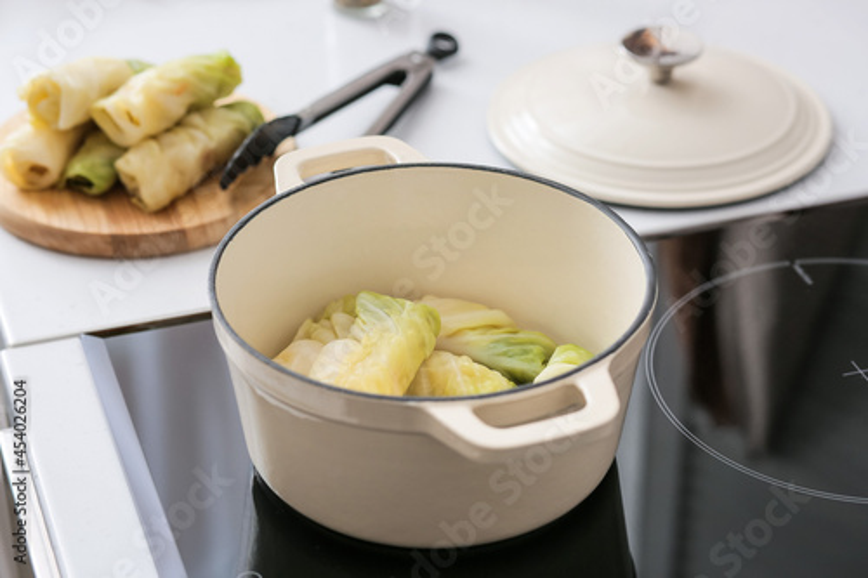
Width across the cabbage roll on board near (165,96), please. I need it in cm. Answer: 4.1
gripper aperture needed for the stuffed cabbage roll near (370,346)? I need it in cm. Answer: 5.4
distance from the pot lid near (658,122) to the stuffed cabbage roll near (370,346)? I need it in cm. Answer: 37.6
The metal tongs near (353,91) — how wide is it in reality? I need it in cm. Answer: 4.0
Quick one: depth of the stuffed cabbage roll near (370,346)? I need it in cm. Answer: 86.3
I need the length of the pot lid near (658,122). I need it in cm. Answer: 23.9
